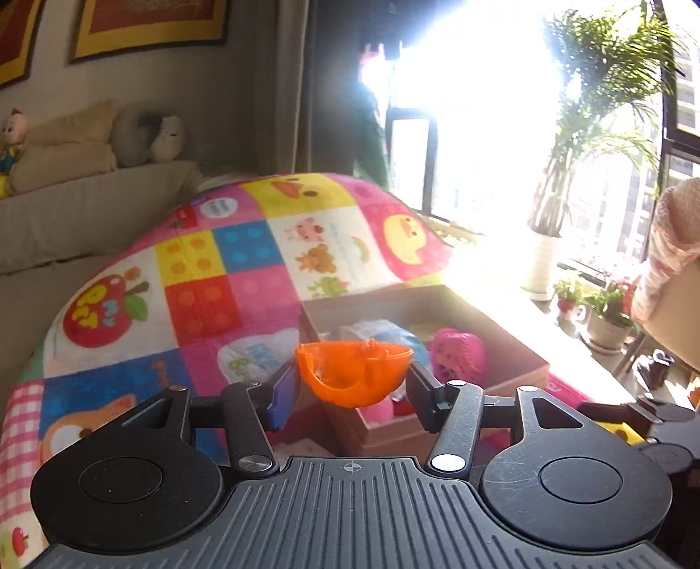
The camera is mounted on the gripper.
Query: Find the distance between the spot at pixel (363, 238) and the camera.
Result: 630 mm.
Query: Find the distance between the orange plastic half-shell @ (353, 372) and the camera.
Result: 131 mm.
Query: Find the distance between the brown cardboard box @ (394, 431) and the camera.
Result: 210 mm.
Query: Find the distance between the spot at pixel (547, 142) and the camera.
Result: 1627 mm.
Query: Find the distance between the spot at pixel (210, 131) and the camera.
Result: 1153 mm.
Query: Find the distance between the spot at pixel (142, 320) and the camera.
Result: 369 mm.
